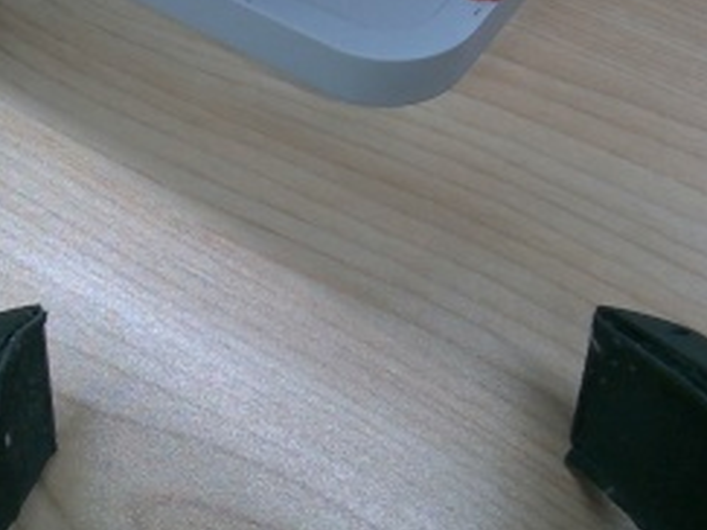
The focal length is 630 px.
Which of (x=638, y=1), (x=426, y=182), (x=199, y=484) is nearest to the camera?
(x=199, y=484)

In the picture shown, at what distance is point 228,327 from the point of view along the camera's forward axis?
4.17 inches

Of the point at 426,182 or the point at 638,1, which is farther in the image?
the point at 638,1

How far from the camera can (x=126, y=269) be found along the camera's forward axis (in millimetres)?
109

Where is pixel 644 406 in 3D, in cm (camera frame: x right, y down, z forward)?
(3.3, 1.7, 7.8)

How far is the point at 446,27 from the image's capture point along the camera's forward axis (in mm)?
134

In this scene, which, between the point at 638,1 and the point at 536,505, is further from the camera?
the point at 638,1

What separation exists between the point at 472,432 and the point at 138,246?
0.066m

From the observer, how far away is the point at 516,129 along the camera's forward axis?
13.7 cm

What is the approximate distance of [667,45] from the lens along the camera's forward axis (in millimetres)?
156

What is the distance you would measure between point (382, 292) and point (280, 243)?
2.1cm

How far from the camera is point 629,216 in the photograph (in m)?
0.129

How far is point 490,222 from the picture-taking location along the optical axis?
12.4 centimetres

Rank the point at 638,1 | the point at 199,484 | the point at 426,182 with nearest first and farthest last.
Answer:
the point at 199,484 → the point at 426,182 → the point at 638,1

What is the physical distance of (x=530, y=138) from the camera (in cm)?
13.7

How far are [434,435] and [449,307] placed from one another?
0.92 inches

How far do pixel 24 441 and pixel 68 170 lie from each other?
0.064 metres

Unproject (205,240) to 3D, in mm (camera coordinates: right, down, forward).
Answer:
(-27, -5, 114)

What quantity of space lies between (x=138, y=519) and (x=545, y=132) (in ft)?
0.353

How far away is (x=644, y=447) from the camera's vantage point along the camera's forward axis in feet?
0.257

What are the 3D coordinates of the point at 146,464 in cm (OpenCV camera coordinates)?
(-3.2, 3.1, 9.2)

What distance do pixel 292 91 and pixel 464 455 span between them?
81 millimetres

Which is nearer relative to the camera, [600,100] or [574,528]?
[574,528]
